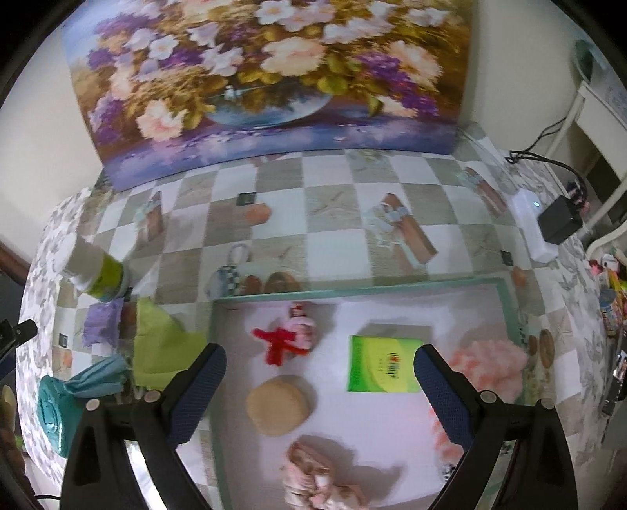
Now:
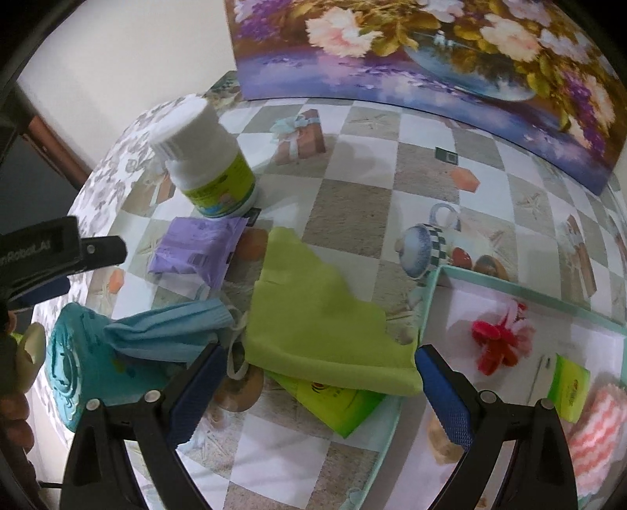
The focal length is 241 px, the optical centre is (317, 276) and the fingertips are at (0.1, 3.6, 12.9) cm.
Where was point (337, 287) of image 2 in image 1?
[170, 328]
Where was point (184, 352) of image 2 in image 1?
[109, 387]
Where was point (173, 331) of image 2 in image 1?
[99, 376]
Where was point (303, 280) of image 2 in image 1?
[156, 330]
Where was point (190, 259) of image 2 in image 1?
[99, 332]
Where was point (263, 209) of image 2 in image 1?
[133, 287]
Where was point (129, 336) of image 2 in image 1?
[77, 385]
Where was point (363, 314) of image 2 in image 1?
[187, 341]
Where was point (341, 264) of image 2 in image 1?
[176, 312]
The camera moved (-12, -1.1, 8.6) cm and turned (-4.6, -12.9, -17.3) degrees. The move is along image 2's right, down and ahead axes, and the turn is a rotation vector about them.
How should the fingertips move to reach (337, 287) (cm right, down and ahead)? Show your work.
In image 1: (170, 328)
Lens distortion: too large to triangulate
Depth: about 15.8 cm
Right of the camera = (x - centre x) * depth / focal length = (337 - 317) * 15.8 / 241 = 1.3 cm
Down from the camera = (y - centre y) * depth / focal length = (287 - 276) * 15.8 / 241 = 0.7 cm
From the fingertips = (right, down, depth) - fingertips = (1.3, 0.7, 15.8) - (0.1, 3.6, 12.9) = (1.2, -2.9, 2.9) cm
Is that point where the fingertips would close? no
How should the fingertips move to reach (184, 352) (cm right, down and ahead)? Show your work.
In image 1: (109, 387)
Lens distortion: too large to triangulate
Depth: about 13.2 cm
Right of the camera: about -8.5 cm
Down from the camera: about 4.8 cm
From the fingertips = (right, down, depth) - fingertips = (-8.5, 4.8, 13.2) - (0.1, 3.6, 12.9) = (-8.6, 1.2, 0.3) cm
Is that point where the fingertips would close? no
